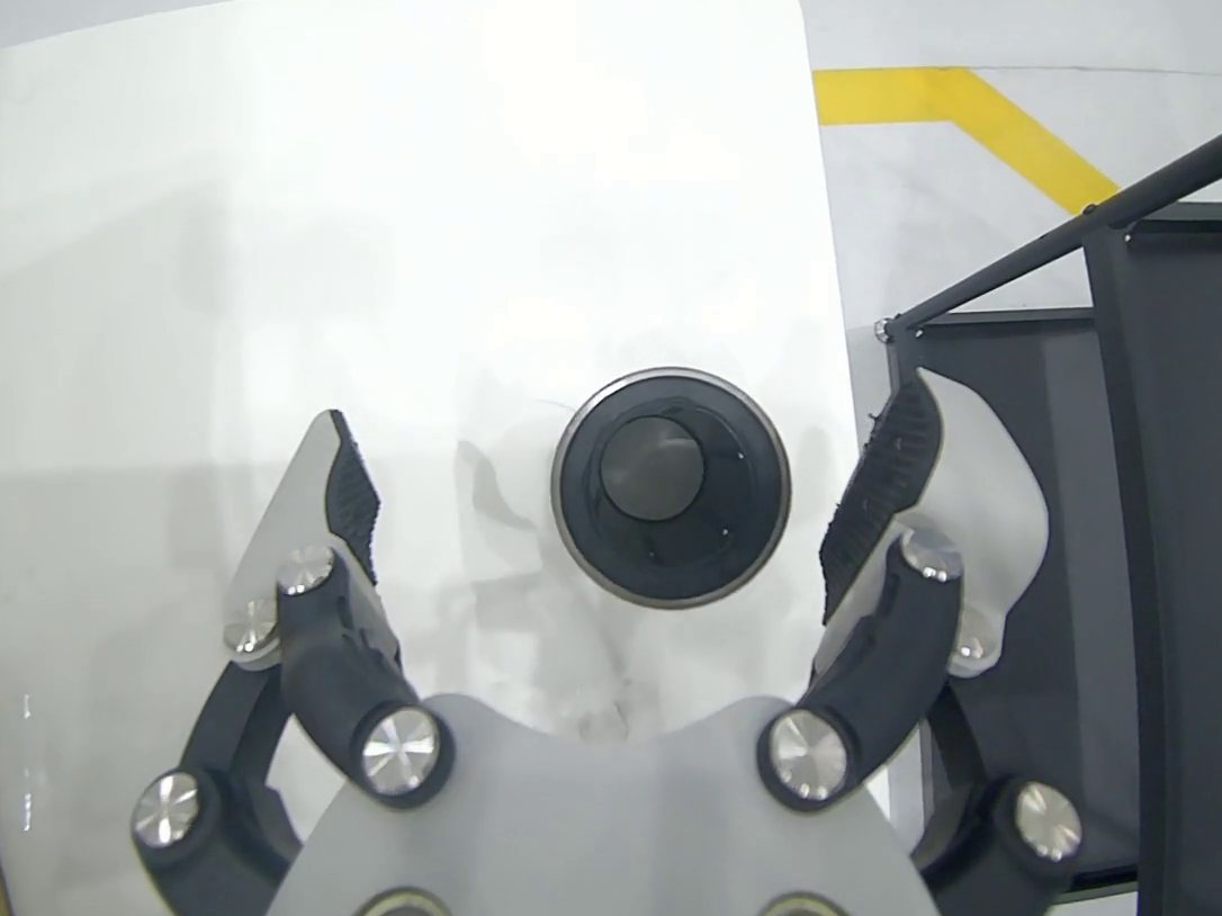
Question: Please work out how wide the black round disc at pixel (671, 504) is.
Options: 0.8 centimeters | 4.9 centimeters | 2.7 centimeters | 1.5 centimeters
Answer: 4.9 centimeters

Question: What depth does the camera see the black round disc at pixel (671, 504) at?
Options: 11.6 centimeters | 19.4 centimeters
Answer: 11.6 centimeters

